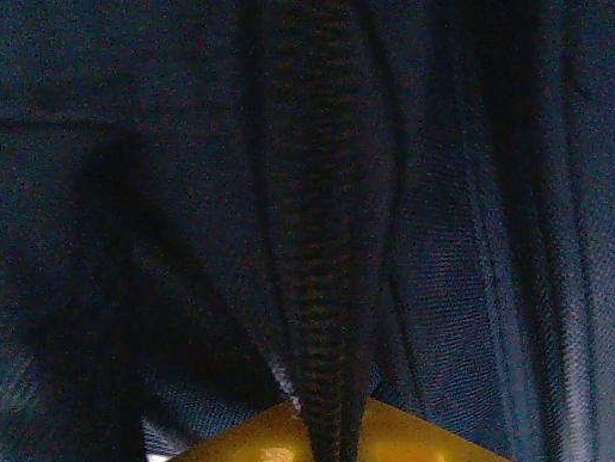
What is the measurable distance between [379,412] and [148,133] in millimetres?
72

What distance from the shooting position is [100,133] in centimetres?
9.7

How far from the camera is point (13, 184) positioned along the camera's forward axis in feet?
0.29

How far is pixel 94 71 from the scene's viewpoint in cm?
9.6

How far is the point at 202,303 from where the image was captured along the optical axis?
0.350 ft

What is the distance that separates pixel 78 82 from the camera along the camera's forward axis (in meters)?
0.10

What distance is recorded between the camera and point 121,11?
0.09 meters

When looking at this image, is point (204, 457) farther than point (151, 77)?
No

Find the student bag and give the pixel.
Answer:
(514, 202)

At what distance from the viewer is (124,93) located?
0.317ft

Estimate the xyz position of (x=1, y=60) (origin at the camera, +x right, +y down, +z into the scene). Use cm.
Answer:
(-6.0, -3.4, 9.5)

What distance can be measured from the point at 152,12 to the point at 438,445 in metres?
0.09

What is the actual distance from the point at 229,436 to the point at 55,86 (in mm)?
76

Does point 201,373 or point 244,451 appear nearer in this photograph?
point 244,451

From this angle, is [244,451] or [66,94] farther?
[66,94]

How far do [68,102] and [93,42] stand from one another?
0.01m

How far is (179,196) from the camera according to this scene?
101 millimetres

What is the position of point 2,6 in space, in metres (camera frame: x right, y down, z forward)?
(-0.058, -0.043, 0.093)
